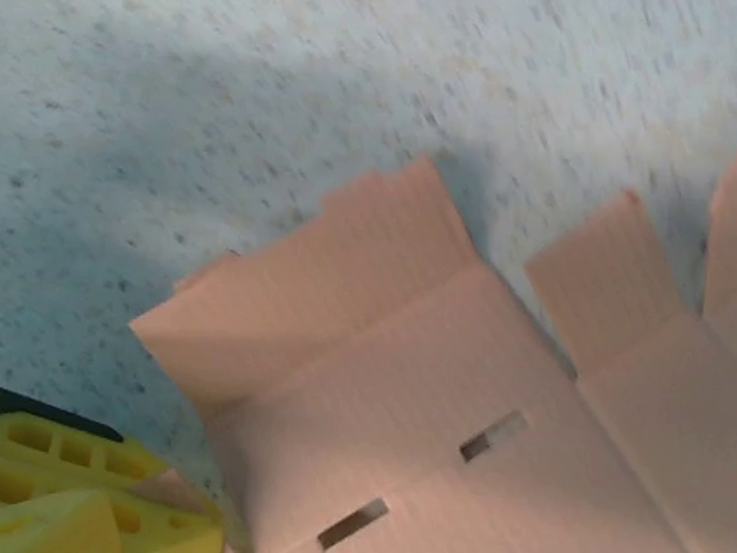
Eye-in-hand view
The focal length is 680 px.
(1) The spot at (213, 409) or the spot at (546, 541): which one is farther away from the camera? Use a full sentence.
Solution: Between the spot at (213, 409) and the spot at (546, 541), the greater distance from the camera belongs to the spot at (213, 409).
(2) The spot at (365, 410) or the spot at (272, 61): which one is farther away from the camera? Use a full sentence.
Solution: Between the spot at (365, 410) and the spot at (272, 61), the greater distance from the camera belongs to the spot at (272, 61).
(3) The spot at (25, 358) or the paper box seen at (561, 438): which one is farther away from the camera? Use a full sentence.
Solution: Between the spot at (25, 358) and the paper box seen at (561, 438), the greater distance from the camera belongs to the spot at (25, 358).
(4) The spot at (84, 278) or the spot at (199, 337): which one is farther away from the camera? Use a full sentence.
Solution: Between the spot at (84, 278) and the spot at (199, 337), the greater distance from the camera belongs to the spot at (84, 278).
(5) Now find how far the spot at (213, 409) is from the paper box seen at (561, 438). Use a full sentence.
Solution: The actual distance between the paper box seen at (561, 438) and the spot at (213, 409) is close to 4.1 in.
